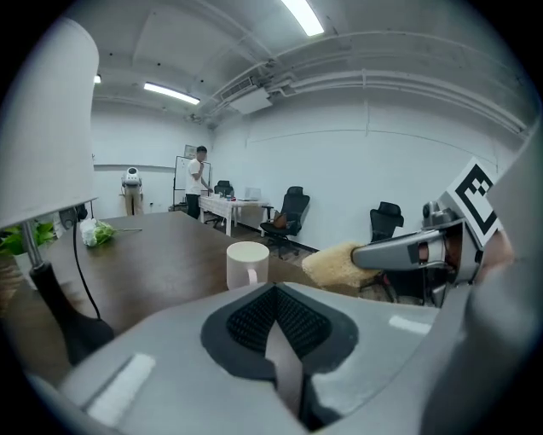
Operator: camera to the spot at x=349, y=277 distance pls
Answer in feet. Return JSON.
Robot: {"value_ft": 0.5}
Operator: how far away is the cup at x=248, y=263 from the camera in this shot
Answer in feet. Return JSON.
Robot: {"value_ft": 0.7}
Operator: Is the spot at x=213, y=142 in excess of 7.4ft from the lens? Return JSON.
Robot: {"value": true}
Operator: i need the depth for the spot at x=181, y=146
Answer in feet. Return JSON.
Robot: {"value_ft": 10.0}
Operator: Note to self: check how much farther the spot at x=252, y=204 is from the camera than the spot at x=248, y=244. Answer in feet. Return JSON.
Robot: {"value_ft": 6.3}
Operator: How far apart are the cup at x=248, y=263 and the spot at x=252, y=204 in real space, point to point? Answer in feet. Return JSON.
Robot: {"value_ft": 6.7}
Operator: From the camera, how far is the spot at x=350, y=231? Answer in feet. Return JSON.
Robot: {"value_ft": 6.1}
